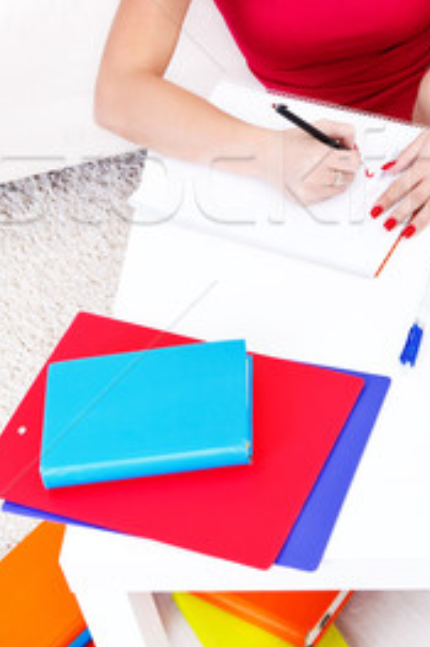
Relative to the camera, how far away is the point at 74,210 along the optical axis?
2067 millimetres

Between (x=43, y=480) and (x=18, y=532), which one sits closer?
(x=43, y=480)

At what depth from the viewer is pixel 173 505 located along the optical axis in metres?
1.17

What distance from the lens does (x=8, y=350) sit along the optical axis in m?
1.92

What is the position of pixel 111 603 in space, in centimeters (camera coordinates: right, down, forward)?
(-8, 23, 121)

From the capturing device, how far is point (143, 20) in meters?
1.52

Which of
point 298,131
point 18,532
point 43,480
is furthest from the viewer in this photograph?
point 18,532

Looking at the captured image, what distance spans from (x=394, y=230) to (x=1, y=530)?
68 centimetres

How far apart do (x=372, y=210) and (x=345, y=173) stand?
0.05 metres

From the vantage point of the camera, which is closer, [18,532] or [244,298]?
[244,298]

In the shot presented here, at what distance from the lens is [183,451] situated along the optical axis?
3.78ft

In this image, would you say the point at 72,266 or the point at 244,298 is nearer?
the point at 244,298

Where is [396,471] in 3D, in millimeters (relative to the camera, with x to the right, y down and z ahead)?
(148, 119, 1167)

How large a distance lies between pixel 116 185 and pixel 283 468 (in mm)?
984

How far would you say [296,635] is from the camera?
4.93 ft

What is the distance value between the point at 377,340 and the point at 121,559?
0.29 metres

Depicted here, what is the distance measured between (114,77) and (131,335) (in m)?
0.36

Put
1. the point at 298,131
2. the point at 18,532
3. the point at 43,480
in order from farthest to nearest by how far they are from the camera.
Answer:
the point at 18,532 → the point at 298,131 → the point at 43,480

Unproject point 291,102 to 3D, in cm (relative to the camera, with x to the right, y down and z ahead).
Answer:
(8, -23, 144)

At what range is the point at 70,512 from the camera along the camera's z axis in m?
1.17

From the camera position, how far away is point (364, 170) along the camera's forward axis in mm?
1368

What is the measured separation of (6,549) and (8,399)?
0.73 feet

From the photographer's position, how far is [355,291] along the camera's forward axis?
1.30m
